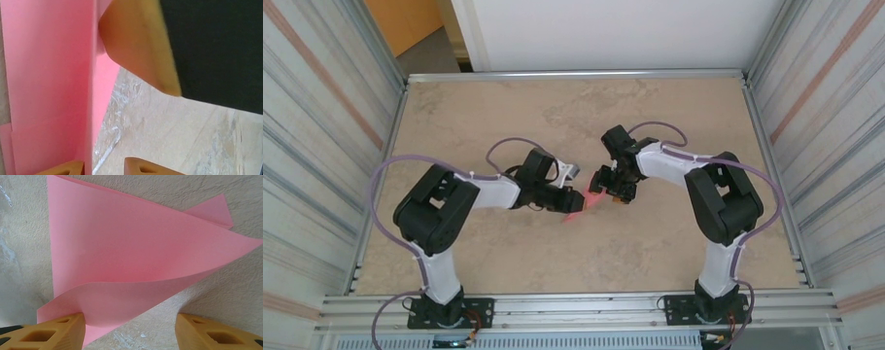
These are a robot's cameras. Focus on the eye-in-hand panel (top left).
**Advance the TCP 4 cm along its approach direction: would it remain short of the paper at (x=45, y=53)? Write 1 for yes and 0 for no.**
0

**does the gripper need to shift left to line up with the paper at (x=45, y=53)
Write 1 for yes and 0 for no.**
1

